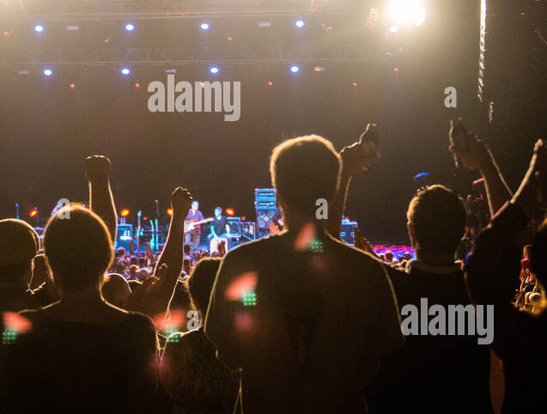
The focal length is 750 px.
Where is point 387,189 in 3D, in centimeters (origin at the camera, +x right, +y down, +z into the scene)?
(256, -42, 1736)

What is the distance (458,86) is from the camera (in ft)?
36.3

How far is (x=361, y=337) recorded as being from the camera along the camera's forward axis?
195cm

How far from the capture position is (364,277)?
1.95 meters

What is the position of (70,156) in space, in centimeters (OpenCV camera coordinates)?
(-489, -120, 1764)

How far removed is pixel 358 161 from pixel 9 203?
1670cm

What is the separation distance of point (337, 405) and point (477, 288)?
1.76 ft

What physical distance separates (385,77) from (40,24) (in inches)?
296

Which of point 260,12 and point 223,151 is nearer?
point 260,12

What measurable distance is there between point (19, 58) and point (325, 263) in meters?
14.9

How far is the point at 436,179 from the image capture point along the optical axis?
16393 mm

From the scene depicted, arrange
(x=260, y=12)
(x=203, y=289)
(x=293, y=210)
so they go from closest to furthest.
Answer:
(x=293, y=210)
(x=203, y=289)
(x=260, y=12)

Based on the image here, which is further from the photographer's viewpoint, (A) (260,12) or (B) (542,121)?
(A) (260,12)

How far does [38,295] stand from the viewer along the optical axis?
2492mm

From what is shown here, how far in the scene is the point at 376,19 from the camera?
1373 cm

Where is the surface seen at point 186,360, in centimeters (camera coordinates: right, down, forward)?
(-26, 46, 228)

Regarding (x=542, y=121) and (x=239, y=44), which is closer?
(x=542, y=121)

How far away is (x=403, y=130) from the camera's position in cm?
1652

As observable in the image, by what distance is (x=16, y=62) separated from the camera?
15.4 meters

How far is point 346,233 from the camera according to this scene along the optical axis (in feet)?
48.1

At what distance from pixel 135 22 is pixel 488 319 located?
47.4 ft

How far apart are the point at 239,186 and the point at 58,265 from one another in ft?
54.5

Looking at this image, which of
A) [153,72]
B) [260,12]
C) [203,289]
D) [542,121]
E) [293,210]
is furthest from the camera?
[153,72]
